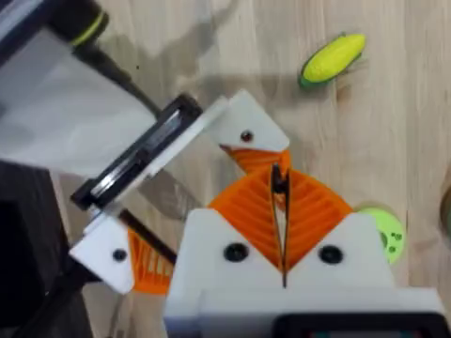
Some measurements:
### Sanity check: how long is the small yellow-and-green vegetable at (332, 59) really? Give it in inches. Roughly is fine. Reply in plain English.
Physically, the small yellow-and-green vegetable at (332, 59) is about 4 in in length.

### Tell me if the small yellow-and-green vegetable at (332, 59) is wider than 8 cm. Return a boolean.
False

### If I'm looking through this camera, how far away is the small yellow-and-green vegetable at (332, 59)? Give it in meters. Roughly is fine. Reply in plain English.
The small yellow-and-green vegetable at (332, 59) has a depth from the camera of 0.39 m.

